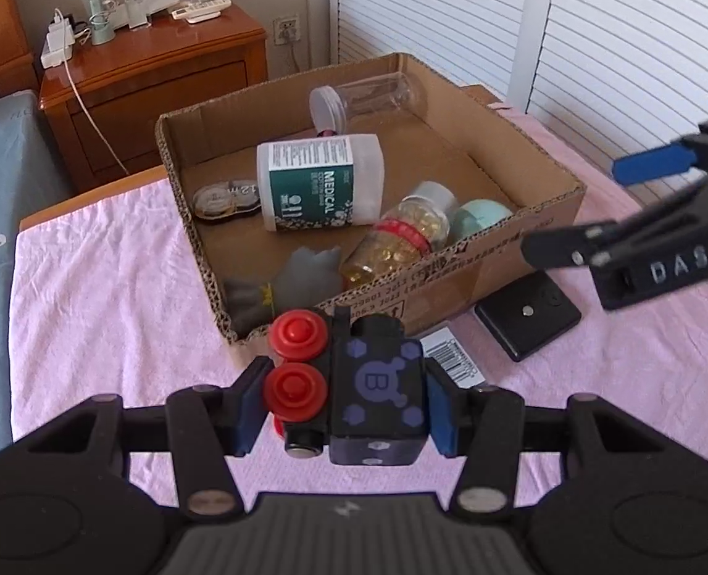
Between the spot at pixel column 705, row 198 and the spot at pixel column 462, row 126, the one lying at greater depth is the spot at pixel column 462, row 126.
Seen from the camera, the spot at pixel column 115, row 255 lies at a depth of 34.5 centimetres.
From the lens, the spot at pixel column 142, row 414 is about 9.3 centimetres away.
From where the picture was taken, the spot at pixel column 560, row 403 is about 26.9 centimetres away.
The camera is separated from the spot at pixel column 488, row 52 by 75.8 centimetres.
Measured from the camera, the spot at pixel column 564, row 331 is 30.0 centimetres away.
